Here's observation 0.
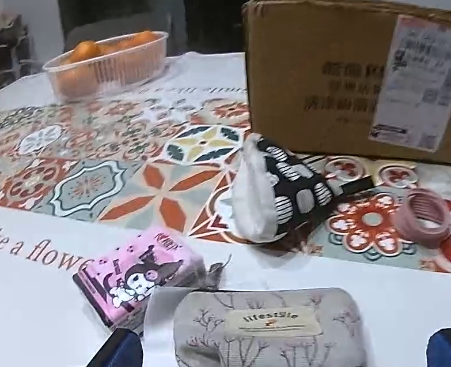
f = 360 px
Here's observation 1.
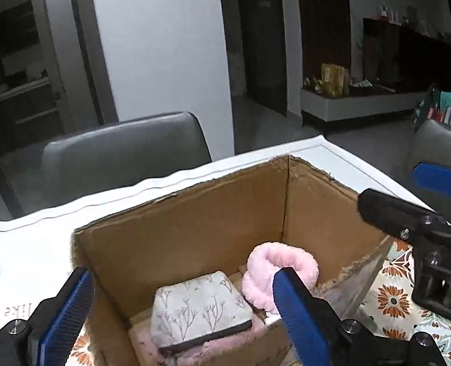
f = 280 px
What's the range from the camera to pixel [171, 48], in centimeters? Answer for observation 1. approximately 117.8 centimetres
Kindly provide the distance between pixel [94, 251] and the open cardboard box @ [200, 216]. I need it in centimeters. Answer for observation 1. approximately 10.5 centimetres
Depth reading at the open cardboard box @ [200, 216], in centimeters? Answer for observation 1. approximately 26.4 centimetres
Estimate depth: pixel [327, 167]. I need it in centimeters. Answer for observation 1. approximately 56.5 centimetres
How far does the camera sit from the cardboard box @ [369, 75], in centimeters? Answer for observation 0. approximately 28.4 centimetres
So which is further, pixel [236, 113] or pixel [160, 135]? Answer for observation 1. pixel [236, 113]
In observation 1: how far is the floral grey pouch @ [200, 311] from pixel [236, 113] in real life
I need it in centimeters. approximately 294.8 centimetres
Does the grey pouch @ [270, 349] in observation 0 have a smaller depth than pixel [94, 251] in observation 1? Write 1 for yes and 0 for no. 1
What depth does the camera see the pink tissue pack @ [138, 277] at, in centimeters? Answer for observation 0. approximately 19.6 centimetres
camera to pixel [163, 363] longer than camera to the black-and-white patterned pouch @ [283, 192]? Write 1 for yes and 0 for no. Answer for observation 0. 0
